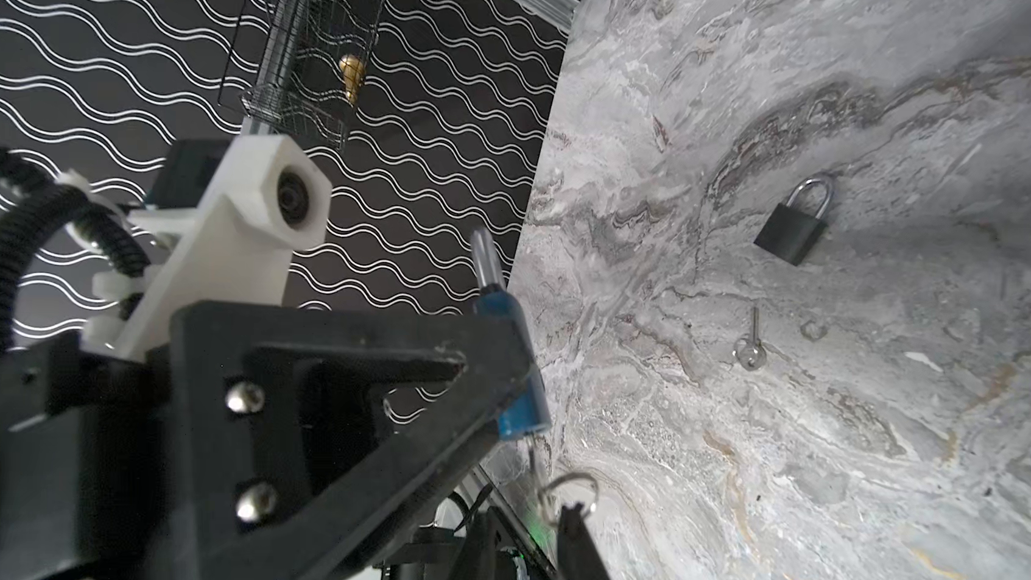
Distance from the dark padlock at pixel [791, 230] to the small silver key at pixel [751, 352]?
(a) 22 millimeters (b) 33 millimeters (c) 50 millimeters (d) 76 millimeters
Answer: d
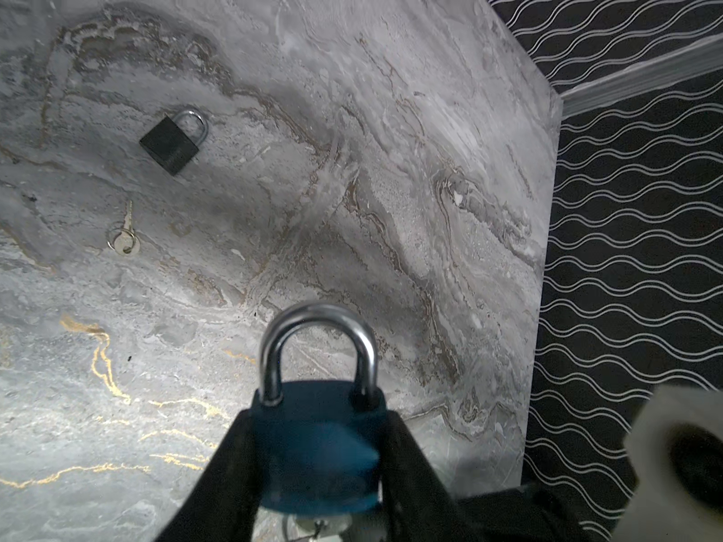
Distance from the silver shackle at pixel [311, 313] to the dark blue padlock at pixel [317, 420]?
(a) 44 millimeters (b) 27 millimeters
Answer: b
